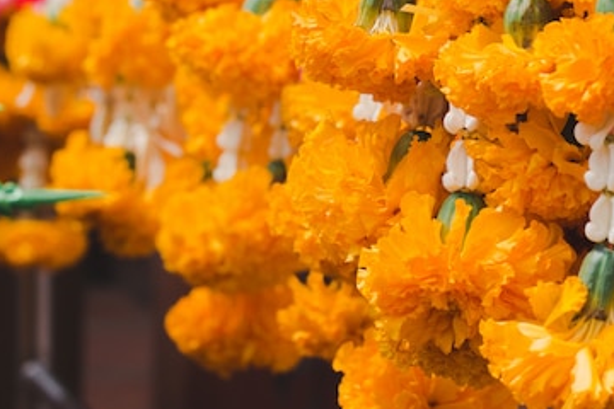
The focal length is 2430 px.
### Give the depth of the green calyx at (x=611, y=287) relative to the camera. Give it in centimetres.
68.9 centimetres.

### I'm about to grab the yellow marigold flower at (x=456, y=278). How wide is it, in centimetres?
Maybe 5.8 centimetres.

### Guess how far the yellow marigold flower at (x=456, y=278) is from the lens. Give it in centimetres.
Roughly 70.1 centimetres from the viewpoint.

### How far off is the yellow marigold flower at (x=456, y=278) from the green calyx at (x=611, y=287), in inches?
~1.8 inches

